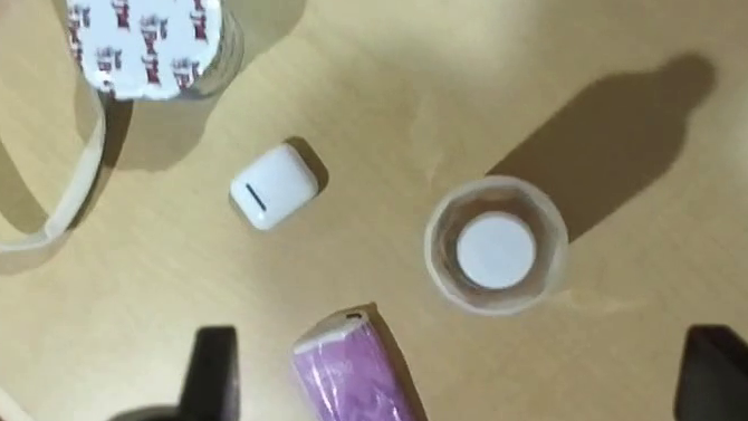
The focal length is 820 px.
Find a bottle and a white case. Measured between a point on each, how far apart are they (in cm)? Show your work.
Bottle: pixel (496, 250), depth ~ 33.2 cm
White case: pixel (275, 187), depth ~ 53.9 cm
Offset across the image ~ 11.0 cm
Depth offset = 53.9 - 33.2 = 20.7 cm
Straight-line distance = sqrt(offset across the image**2 + depth offset**2) = sqrt(11.0**2 + 20.7**2) = 23.4 cm
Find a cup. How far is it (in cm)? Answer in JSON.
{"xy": [146, 17], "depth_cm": 48.3}
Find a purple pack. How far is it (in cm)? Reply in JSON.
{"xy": [363, 408], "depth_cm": 53.7}
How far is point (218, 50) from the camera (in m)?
0.481
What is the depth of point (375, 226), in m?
0.547
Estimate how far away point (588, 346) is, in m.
0.523
